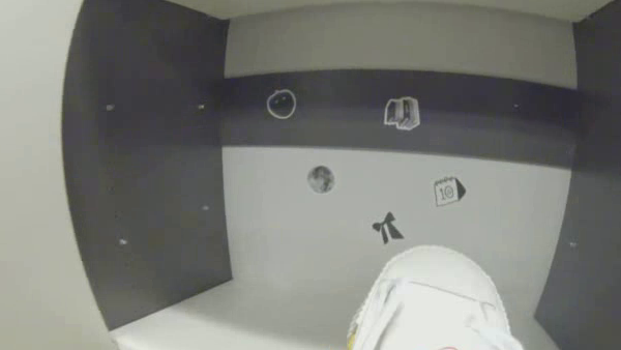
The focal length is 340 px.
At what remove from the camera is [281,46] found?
0.46 m

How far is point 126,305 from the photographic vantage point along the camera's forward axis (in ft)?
1.01

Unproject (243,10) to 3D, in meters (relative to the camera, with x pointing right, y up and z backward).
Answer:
(-0.107, 0.288, -0.442)

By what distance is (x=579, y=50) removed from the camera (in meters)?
0.29

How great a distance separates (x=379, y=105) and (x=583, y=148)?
27.0 centimetres

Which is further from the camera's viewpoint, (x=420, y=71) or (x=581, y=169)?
(x=420, y=71)

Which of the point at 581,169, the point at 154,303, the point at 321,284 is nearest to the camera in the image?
the point at 581,169

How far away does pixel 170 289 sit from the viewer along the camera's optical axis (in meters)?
0.39

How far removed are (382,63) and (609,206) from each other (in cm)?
33.6

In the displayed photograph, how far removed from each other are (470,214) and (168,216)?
39.3cm

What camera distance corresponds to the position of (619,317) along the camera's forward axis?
16.2 cm

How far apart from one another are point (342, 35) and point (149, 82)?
0.26 m

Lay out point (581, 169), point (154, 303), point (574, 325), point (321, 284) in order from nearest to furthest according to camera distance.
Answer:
point (574, 325), point (581, 169), point (154, 303), point (321, 284)

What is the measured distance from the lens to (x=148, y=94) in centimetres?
34.6

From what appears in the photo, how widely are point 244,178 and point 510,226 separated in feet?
1.29

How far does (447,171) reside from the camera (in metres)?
0.40

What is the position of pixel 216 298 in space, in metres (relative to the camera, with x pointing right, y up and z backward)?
(-0.141, -0.197, -0.437)

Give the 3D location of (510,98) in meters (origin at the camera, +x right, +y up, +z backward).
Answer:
(0.249, 0.122, -0.360)

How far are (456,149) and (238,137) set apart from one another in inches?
12.36

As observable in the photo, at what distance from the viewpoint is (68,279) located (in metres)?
0.23

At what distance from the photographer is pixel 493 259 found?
39.0 centimetres

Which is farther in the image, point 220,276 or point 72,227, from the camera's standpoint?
point 220,276

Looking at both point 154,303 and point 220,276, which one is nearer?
point 154,303
